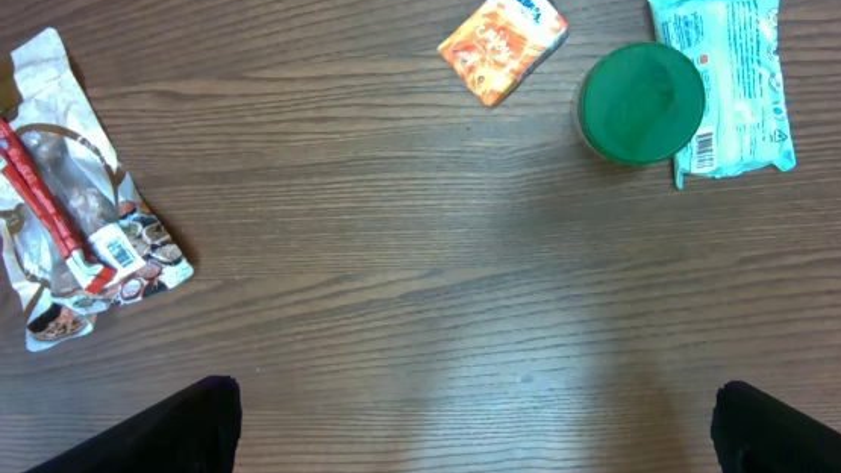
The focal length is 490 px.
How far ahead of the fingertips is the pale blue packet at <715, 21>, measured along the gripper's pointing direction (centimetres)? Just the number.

25.5

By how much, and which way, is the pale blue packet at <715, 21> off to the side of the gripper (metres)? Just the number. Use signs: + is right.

0.143

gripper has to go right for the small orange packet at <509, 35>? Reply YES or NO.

YES

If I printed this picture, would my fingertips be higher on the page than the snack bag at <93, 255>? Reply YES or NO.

NO

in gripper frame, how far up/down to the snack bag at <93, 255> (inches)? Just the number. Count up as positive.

-4.4

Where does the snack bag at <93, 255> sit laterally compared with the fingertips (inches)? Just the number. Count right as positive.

-12.1

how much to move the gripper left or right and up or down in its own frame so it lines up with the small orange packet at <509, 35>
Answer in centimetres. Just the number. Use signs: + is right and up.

1.7, 5.0

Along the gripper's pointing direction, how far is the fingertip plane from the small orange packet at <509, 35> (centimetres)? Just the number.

27.0

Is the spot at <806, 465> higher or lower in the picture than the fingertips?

lower

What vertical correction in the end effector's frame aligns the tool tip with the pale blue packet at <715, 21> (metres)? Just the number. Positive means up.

0.059

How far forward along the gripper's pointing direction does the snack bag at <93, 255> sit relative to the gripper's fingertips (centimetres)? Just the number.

26.5

